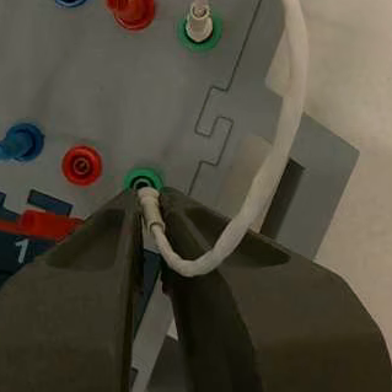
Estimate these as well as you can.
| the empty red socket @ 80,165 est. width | 14mm |
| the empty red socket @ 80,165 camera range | 183mm |
